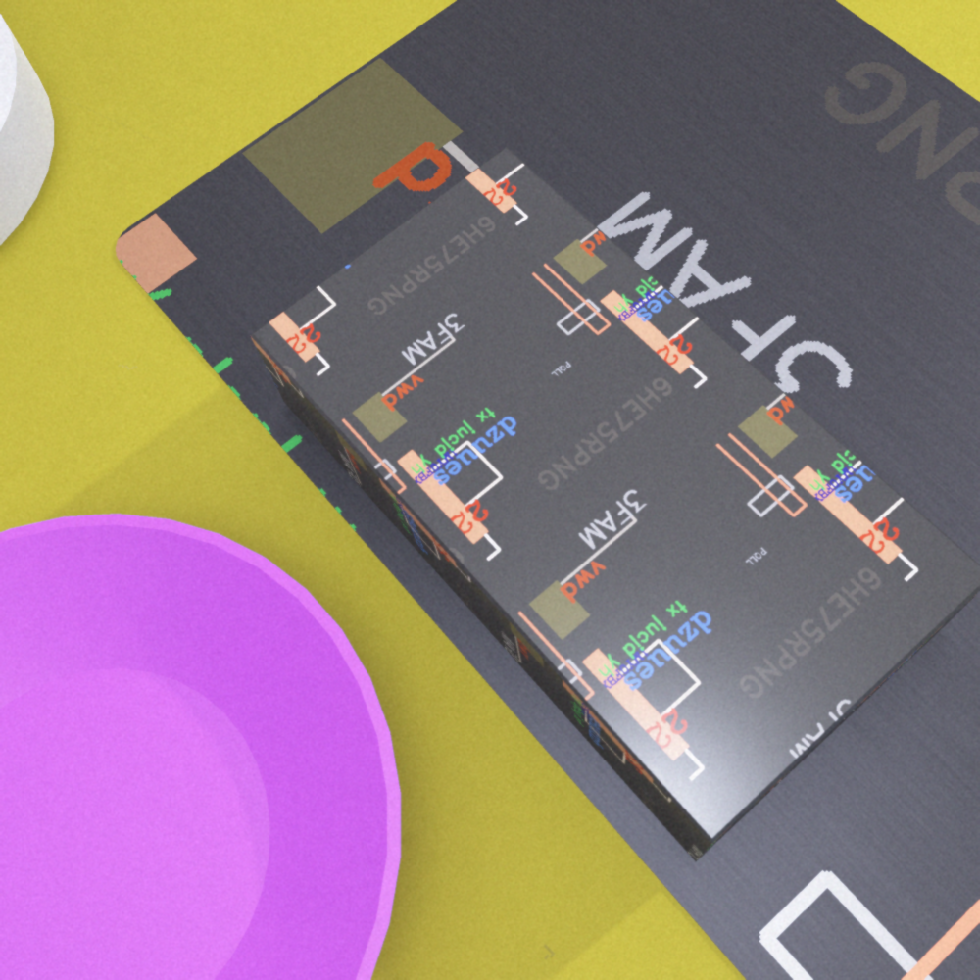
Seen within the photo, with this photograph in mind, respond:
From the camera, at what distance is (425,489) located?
0.896 feet

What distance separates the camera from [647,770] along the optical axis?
24.4 centimetres

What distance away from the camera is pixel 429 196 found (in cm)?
35.5

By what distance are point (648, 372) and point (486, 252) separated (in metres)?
0.055

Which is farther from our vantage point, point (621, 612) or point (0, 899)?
point (0, 899)

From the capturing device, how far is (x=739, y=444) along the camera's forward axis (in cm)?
27.2

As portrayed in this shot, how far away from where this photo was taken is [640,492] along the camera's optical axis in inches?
10.58

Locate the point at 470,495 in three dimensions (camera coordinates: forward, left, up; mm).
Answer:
(272, 5, -1)

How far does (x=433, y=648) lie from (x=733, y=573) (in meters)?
0.083

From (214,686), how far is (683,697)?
4.76 inches

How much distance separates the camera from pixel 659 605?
0.845 ft

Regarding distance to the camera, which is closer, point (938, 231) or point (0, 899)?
point (0, 899)

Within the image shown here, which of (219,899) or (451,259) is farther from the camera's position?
(451,259)

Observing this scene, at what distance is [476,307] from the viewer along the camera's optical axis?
0.292m

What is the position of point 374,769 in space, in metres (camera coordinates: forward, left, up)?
(0.264, 0.027, -0.064)

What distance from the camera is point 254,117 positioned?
0.374 meters

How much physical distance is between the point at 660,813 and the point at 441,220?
0.160 m
